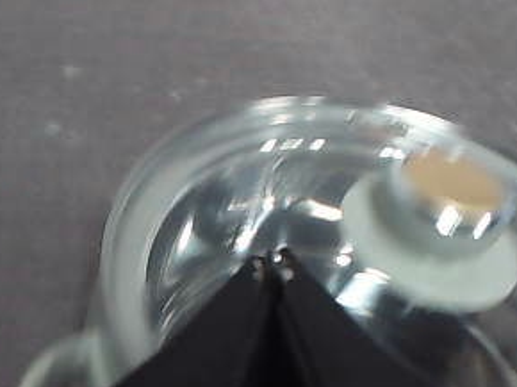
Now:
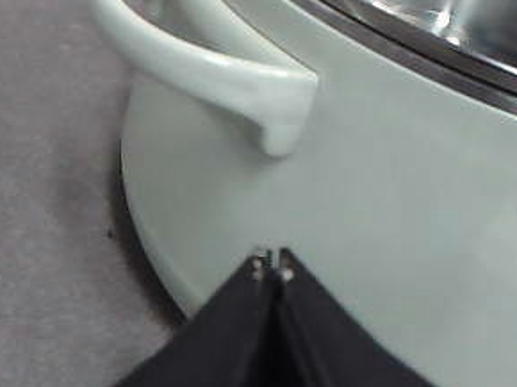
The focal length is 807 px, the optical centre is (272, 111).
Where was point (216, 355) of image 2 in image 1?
on the gripper
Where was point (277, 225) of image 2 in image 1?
out of view
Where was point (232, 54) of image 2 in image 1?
out of view
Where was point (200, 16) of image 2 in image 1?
out of view
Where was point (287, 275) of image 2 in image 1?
on the gripper
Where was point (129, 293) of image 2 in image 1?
out of view
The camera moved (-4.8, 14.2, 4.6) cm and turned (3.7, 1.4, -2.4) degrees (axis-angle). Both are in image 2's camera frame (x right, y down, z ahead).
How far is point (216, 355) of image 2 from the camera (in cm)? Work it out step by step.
Same point in image 1: it moves with the camera, so can't triangulate
Depth ≈ 9.4 cm
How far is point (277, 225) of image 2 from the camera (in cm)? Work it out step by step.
Same point in image 1: out of view, so can't triangulate
Depth ≈ 21.4 cm
